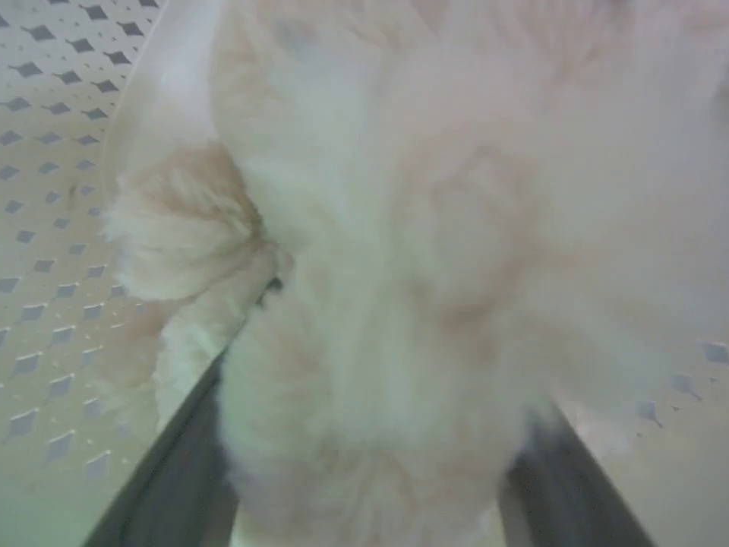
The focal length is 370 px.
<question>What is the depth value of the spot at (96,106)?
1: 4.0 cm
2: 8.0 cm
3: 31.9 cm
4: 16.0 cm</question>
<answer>4</answer>
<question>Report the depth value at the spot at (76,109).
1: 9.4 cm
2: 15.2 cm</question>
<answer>2</answer>
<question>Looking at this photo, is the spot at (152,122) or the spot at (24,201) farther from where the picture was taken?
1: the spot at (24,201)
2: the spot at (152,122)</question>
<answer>2</answer>
